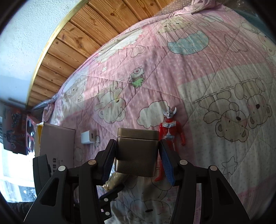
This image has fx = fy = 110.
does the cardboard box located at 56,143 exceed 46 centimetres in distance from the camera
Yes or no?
no
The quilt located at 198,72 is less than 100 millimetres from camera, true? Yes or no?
no
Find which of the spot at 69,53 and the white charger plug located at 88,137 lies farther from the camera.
the spot at 69,53
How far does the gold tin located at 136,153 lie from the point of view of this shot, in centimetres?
10.7 centimetres
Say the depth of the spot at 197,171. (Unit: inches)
2.7 inches
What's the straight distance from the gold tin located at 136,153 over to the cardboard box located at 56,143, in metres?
0.283 metres
